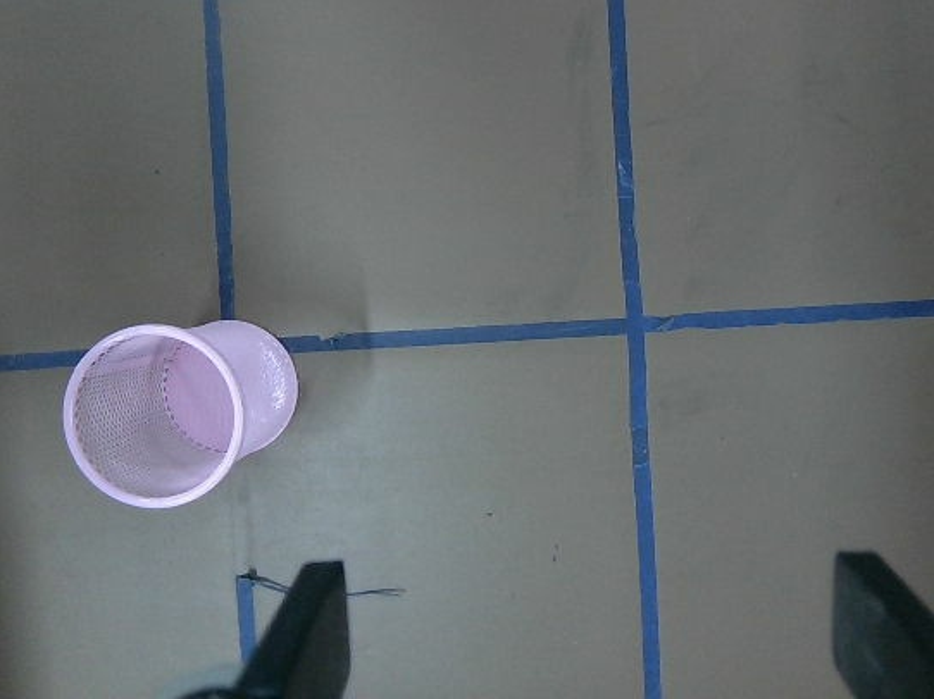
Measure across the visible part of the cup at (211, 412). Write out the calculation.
Physical size ≈ 12.2 cm
Edges: (64, 422), (295, 407)
Size in pixels = √((295 - 64)² + (422 - 407)²) = 231 px
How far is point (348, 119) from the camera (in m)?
0.485
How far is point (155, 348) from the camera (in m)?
0.442
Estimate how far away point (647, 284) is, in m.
0.481
